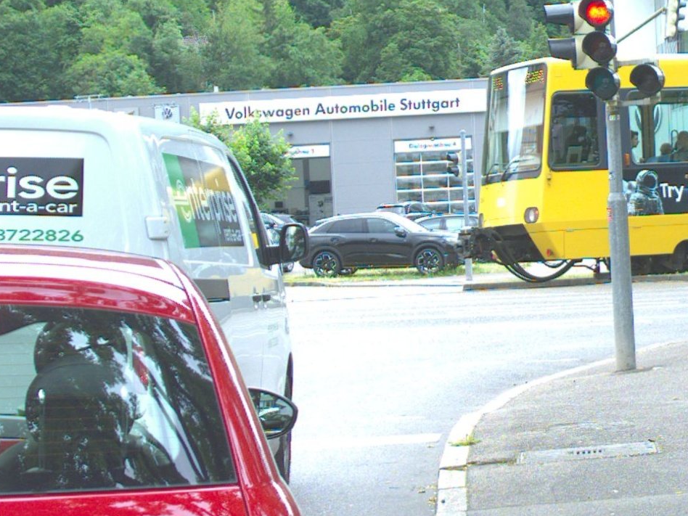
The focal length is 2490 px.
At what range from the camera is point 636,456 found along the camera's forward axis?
13.3 meters

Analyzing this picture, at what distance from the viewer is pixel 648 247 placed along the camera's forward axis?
36.8 metres

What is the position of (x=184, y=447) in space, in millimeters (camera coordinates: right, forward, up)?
(-296, 4624, -349)

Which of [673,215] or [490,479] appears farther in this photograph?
[673,215]

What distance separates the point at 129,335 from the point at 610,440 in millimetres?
9803

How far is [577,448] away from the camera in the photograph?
549 inches

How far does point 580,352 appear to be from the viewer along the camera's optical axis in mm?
23172

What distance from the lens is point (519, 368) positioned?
71.0 ft

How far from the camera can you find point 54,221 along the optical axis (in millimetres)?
9158

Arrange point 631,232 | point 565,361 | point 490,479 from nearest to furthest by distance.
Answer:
point 490,479
point 565,361
point 631,232

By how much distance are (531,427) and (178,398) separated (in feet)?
36.1

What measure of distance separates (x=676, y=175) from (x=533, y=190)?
2.25 metres

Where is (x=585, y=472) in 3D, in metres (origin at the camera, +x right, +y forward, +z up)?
(1.26, 12.95, -1.11)

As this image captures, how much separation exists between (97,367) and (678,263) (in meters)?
32.6

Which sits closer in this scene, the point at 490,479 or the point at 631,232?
the point at 490,479

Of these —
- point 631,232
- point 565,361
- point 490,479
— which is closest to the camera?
point 490,479

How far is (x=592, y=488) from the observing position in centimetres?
1227

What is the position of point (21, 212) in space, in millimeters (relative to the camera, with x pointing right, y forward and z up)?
(-1187, 9224, 166)

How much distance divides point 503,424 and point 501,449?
1666mm

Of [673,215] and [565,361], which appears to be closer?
[565,361]

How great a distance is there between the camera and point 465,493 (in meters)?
12.6

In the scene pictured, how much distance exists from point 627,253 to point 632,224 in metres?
0.46

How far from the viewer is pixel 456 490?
530 inches
